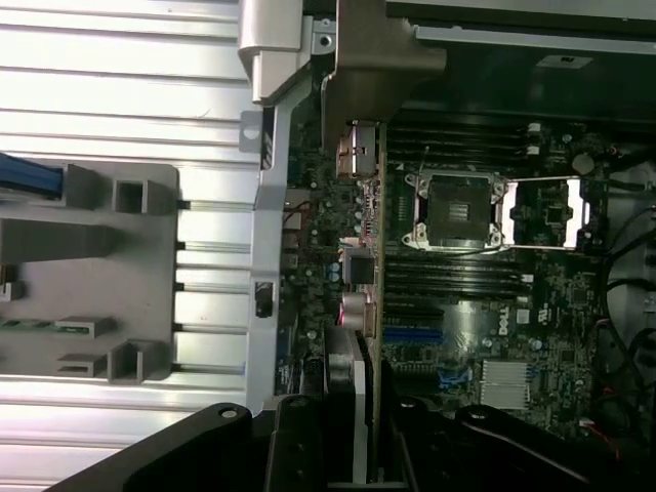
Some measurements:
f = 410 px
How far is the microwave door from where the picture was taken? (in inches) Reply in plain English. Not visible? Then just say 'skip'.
skip
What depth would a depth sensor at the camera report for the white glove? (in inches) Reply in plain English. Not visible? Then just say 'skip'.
skip
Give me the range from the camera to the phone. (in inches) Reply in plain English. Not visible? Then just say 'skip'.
skip
